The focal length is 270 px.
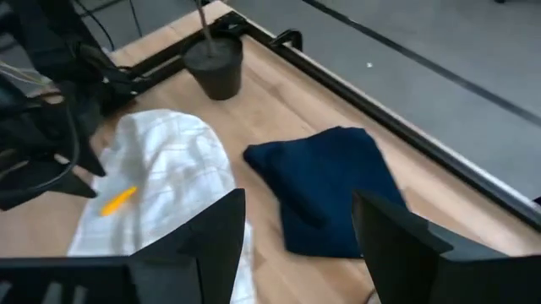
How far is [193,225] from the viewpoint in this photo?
0.239 feet

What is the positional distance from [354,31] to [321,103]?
5.914 feet

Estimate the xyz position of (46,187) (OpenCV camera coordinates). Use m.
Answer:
(-0.258, 0.040, 0.307)

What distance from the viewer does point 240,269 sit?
0.368 metres

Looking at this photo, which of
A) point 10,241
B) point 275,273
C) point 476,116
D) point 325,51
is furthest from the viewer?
point 325,51

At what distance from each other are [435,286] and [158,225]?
431 millimetres

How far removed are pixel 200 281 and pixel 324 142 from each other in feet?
1.497

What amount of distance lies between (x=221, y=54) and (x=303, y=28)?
1815 mm

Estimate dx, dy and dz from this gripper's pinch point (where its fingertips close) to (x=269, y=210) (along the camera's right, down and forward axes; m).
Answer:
(-0.020, 0.076, 0.335)

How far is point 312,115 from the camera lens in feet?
1.789

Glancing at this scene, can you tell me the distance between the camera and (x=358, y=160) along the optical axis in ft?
1.573

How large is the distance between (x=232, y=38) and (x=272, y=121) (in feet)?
0.620

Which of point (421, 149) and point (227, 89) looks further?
point (227, 89)

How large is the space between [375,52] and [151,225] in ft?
6.387

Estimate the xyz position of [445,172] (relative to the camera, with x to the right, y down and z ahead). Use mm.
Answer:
(290, 35, 462)

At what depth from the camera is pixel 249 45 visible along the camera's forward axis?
0.679 metres

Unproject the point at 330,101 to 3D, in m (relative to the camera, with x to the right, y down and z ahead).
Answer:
(0.114, -0.103, 0.562)

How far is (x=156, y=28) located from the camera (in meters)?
2.134

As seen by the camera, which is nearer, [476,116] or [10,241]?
[10,241]

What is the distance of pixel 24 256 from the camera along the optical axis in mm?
426

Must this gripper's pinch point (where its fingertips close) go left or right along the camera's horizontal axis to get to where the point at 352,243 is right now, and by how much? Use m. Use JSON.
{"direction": "right", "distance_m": 0.101}

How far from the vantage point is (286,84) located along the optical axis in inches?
23.48

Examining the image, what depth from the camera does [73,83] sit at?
1.686 ft

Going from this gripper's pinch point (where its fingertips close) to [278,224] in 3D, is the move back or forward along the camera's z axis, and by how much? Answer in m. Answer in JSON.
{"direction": "forward", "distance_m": 0.323}

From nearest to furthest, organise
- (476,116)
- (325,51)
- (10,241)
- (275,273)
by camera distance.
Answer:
(275,273) < (10,241) < (476,116) < (325,51)

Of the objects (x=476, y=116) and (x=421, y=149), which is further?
(x=476, y=116)

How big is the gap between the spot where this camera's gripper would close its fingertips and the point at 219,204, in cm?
3.5
